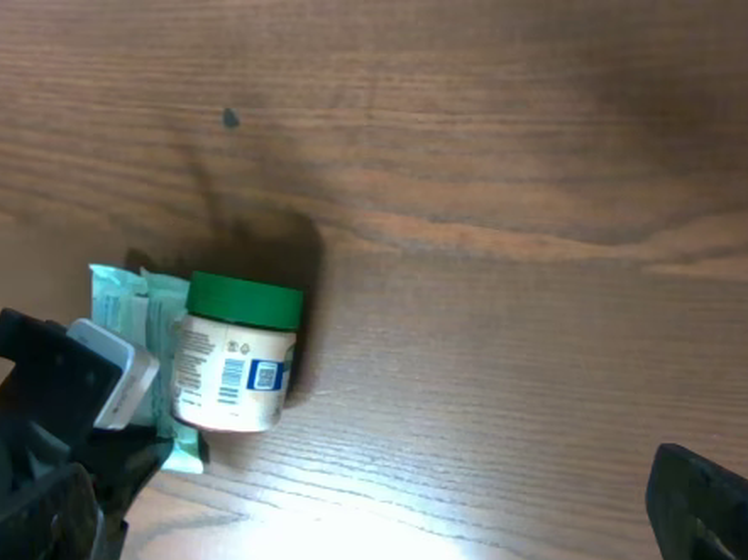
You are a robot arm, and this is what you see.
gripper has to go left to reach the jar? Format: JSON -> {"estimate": true}
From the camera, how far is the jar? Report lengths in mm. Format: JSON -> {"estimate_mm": 295}
